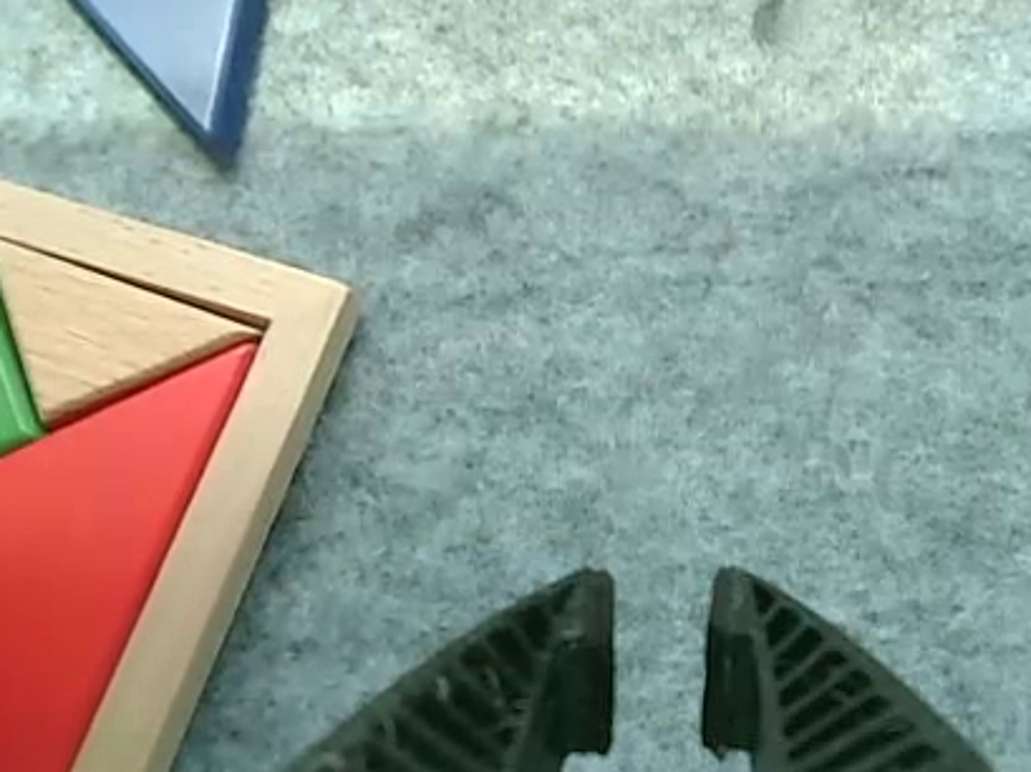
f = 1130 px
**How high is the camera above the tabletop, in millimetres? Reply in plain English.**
The camera is at 174mm.

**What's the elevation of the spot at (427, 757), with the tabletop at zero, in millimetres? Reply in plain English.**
It's 73mm up.

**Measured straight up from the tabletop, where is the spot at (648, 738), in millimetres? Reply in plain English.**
Its height is 0mm.

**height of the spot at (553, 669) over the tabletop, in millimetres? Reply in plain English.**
It's 62mm up.

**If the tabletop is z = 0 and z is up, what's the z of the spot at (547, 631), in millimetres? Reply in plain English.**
It's 57mm up.

